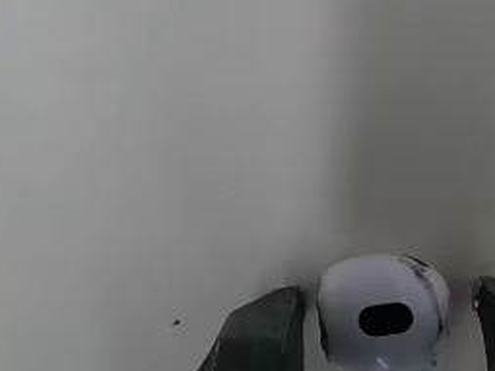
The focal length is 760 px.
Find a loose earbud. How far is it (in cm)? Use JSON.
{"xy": [379, 315], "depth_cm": 9.3}
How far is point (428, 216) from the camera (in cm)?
9.7
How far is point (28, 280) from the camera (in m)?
0.10
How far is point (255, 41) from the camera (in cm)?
8.6
